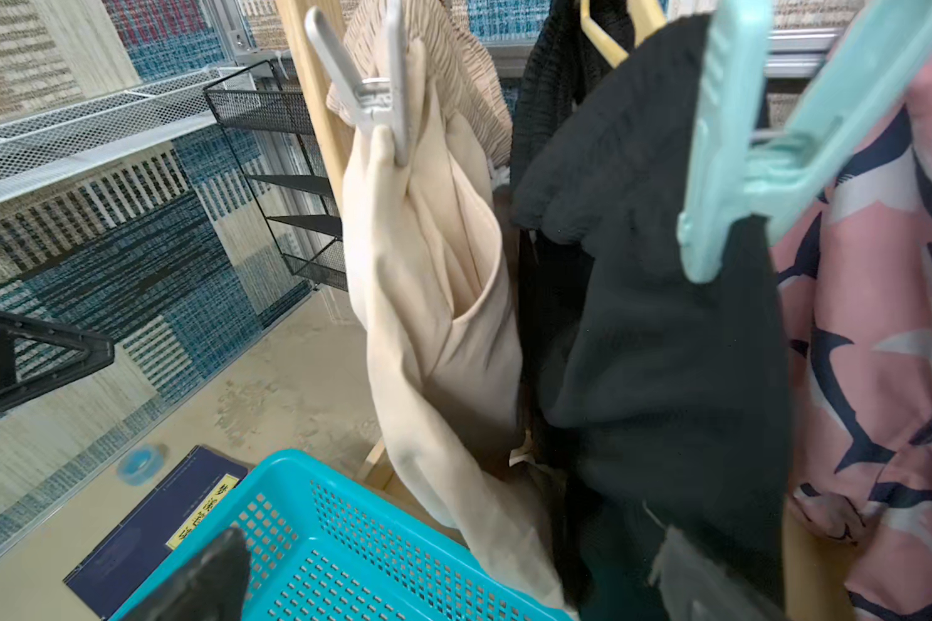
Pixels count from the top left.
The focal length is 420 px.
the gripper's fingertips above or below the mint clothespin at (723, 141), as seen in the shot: below
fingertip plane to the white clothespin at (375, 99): 11.4 cm
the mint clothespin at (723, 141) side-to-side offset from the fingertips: right by 4.6 cm
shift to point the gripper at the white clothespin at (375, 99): left by 3.2 cm / up by 8.6 cm
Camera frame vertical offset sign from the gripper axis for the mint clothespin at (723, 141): up
